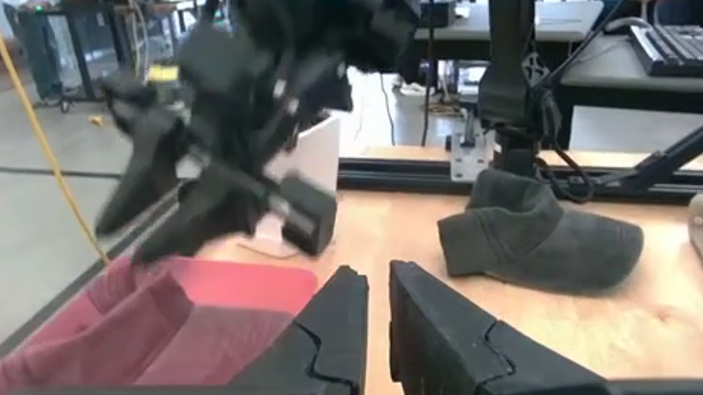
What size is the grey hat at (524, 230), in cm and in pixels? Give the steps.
Actual size ~ 18.2 cm
Edge pixels: (447, 218), (641, 249)
Size in the image = sqrt((641 - 447)**2 + (249 - 218)**2) = 196 px
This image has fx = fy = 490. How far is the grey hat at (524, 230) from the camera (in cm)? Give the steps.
Distance = focal length * actual size / size in the image = 490 * 18.2 / 196 = 45.5 cm
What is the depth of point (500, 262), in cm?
48.3
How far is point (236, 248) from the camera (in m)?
0.571
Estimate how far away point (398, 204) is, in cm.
64.7
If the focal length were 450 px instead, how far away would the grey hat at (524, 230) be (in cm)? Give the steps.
Distance = focal length * actual size / size in the image = 450 * 18.2 / 196 = 41.8 cm
